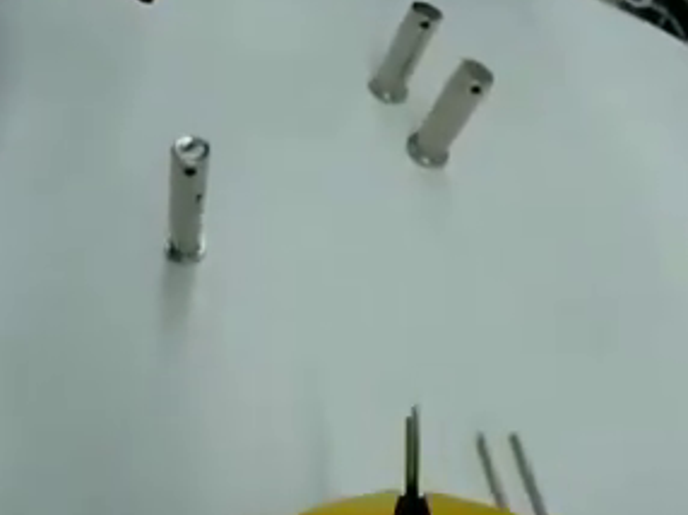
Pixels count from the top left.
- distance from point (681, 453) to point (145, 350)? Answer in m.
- 0.290 metres
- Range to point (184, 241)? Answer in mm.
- 205 millimetres
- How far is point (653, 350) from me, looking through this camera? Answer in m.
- 0.271 metres
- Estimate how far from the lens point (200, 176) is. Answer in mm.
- 174 millimetres
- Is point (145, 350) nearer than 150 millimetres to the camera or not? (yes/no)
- no
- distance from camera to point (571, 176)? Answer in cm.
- 33.1 centimetres
